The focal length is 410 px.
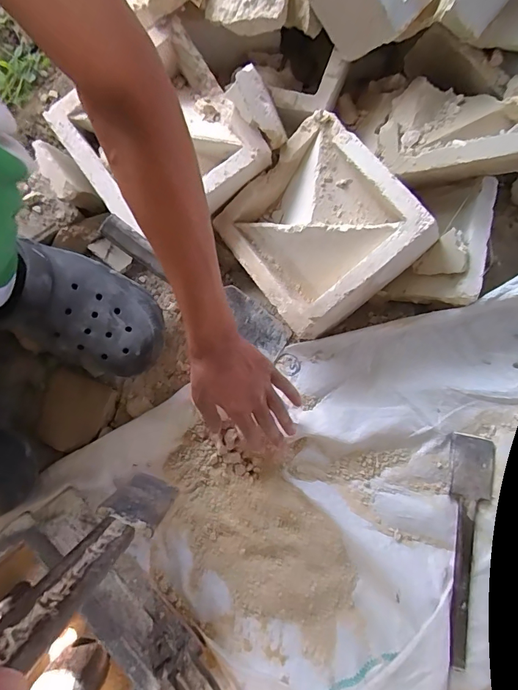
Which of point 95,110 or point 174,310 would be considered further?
point 174,310

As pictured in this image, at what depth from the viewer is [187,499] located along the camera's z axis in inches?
20.99

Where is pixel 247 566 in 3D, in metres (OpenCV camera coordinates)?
(-0.014, 0.279, 0.512)

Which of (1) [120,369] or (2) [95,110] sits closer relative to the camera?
(2) [95,110]

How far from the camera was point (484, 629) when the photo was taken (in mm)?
499

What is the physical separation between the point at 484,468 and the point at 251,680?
388 millimetres

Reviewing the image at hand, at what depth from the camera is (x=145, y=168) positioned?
31.3 centimetres

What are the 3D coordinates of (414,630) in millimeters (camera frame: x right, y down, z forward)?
(186, 342, 487)

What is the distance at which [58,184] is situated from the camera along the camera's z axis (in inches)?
18.84

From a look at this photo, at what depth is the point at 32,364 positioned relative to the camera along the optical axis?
532 mm

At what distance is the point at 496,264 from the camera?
603 millimetres

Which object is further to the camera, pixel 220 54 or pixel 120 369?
pixel 220 54

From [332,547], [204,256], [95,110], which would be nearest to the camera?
[95,110]

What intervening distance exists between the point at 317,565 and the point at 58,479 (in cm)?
34.4

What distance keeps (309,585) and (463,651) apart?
198 millimetres

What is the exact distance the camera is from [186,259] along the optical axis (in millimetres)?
374

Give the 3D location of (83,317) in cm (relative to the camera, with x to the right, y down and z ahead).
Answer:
(-19.3, -3.1, 44.7)

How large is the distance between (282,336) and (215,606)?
0.35 metres

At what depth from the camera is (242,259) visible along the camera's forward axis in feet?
1.70

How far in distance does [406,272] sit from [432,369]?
5.34 inches

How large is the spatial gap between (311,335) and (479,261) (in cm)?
22.4

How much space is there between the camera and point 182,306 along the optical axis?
1.344ft

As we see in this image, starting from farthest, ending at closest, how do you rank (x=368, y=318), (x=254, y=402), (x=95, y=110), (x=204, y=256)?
(x=368, y=318)
(x=254, y=402)
(x=204, y=256)
(x=95, y=110)
